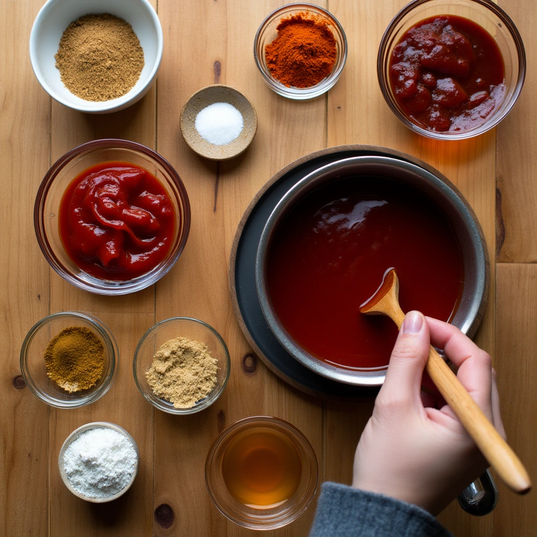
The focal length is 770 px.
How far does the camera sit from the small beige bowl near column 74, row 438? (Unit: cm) Depth: 59.5 centimeters.
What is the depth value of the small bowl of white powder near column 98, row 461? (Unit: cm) Estimated at 58.2 centimeters.
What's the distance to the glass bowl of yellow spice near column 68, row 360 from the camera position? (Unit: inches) I'd estimate 23.6 inches.
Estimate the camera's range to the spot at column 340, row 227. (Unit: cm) Roughly 55.7 centimeters.
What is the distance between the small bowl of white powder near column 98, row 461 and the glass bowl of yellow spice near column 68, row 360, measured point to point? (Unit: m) Close to 0.082 meters.
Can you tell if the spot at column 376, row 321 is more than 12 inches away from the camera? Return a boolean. true
